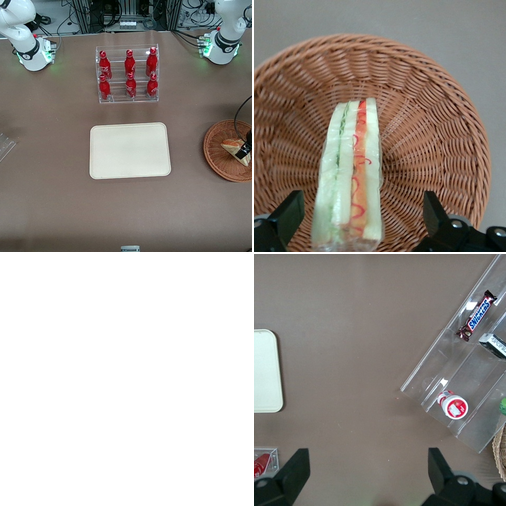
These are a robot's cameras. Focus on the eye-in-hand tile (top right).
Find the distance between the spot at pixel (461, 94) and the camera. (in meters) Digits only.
0.206
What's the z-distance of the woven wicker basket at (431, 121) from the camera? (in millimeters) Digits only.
250
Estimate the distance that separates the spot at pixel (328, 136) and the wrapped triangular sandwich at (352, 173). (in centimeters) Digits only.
5.1
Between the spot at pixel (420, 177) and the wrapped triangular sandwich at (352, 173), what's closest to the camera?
wrapped triangular sandwich at (352, 173)
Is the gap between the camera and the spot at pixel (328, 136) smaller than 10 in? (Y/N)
Y
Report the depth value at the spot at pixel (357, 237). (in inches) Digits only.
5.4
